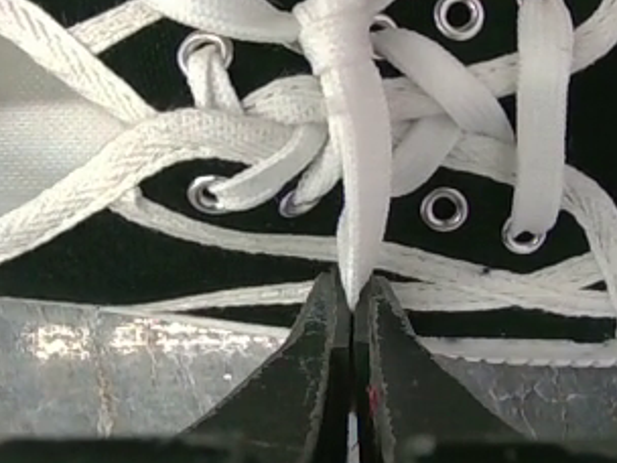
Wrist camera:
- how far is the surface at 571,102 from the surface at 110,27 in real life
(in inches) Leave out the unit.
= 3.2
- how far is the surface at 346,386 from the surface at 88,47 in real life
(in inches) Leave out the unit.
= 2.6
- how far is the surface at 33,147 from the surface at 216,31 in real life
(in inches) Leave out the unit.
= 2.9
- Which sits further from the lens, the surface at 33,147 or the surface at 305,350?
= surface at 33,147
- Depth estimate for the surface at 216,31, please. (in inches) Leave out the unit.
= 4.6
